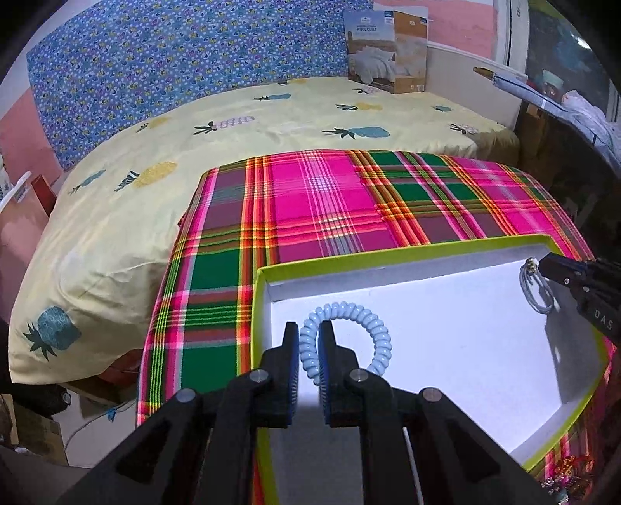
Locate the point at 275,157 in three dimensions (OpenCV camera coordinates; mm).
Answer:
(-39, -136, 275)

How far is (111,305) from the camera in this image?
278 millimetres

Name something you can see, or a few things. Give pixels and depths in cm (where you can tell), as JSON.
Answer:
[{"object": "box", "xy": [395, 255], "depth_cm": 13.9}, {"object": "pale blue coil bracelet", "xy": [351, 336]}, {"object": "thin grey hair tie", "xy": [537, 291]}]

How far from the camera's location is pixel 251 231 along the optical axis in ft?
0.64

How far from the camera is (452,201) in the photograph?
0.727 ft

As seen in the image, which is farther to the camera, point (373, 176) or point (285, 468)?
point (373, 176)

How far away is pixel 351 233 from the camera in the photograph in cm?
19.3

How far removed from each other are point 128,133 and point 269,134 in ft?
2.56

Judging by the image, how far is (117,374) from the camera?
46.2 cm

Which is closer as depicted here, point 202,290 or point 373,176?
point 202,290

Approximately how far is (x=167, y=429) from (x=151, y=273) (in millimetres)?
315

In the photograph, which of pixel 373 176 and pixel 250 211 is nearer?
pixel 250 211

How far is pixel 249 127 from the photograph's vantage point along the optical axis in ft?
1.91

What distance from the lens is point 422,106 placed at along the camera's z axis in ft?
2.65

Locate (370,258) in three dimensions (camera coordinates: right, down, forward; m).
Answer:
(0.038, -0.005, 0.139)

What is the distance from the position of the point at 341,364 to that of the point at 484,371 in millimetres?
110

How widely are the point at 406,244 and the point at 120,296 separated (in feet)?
1.27

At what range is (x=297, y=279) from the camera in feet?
0.47
